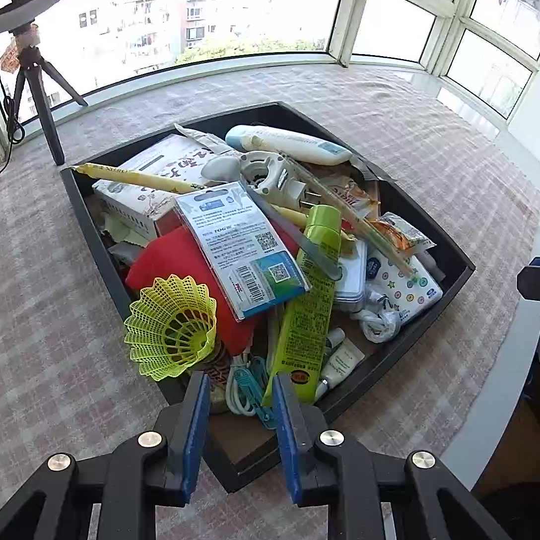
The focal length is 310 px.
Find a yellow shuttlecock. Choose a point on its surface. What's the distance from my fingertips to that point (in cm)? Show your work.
Where the fingertips would meet: at (241, 379), depth: about 13.1 cm
Yellow shuttlecock: at (172, 334), depth: about 19.6 cm
Forward = object depth - fingertip depth = 19.6 - 13.1 = 6.5 cm
Right of the fingertips: about -4.5 cm
Down from the fingertips: about -1.2 cm
Straight-line distance = sqrt(forward^2 + right^2 + down^2) = sqrt(6.5^2 + (-4.5)^2 + (-1.2)^2) = 8.0 cm
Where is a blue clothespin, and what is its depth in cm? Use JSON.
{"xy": [256, 393], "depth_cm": 20.0}
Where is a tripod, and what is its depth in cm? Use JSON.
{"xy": [40, 108], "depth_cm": 28.3}
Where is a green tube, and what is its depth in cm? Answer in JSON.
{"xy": [311, 311], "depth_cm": 21.2}
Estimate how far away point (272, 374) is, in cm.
19.6
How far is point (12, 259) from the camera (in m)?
0.268
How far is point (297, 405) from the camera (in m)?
0.095
